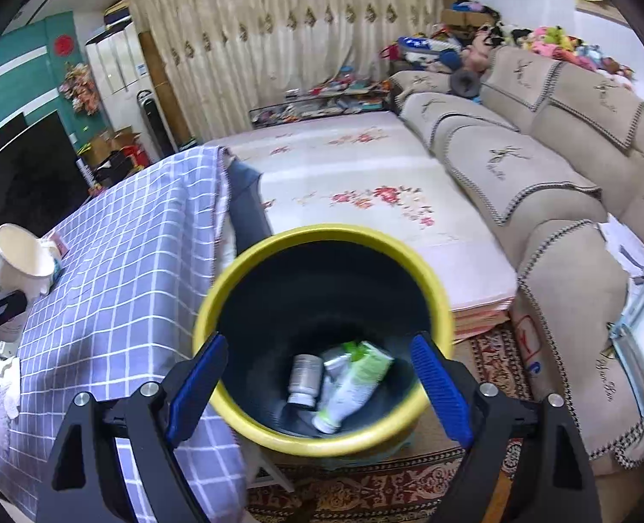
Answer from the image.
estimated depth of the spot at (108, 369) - 15 cm
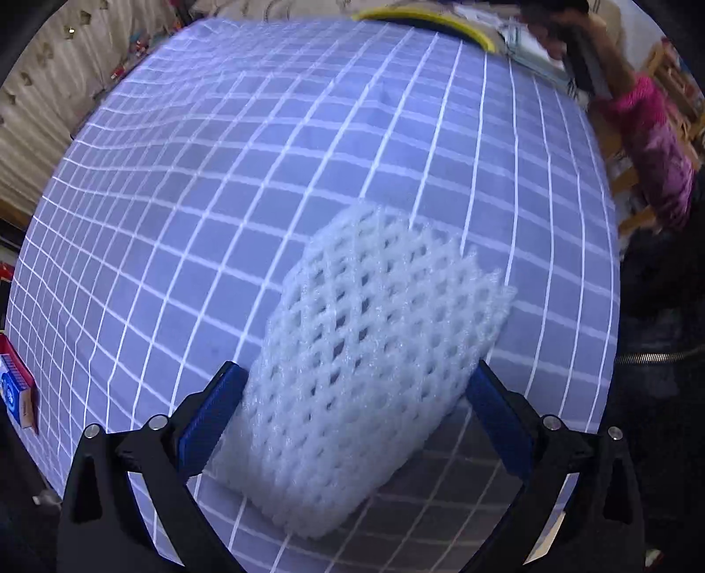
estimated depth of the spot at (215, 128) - 16 cm
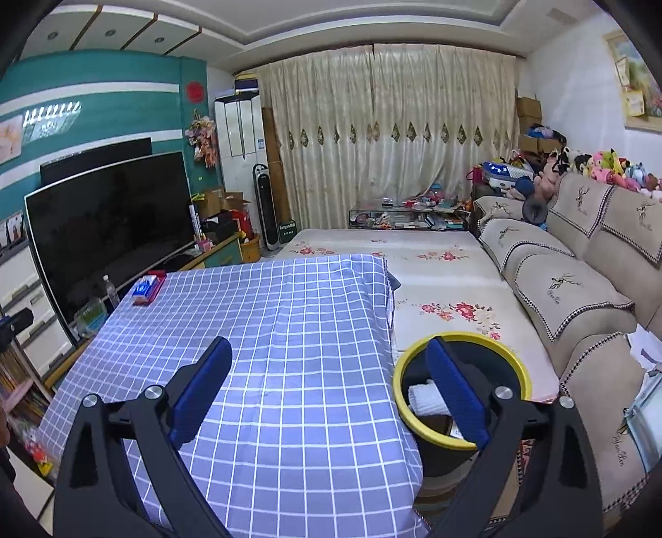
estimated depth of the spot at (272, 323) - 42 cm
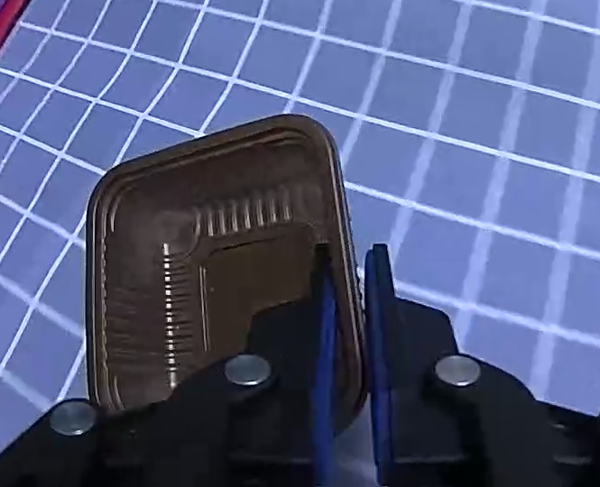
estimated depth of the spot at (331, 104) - 19 cm
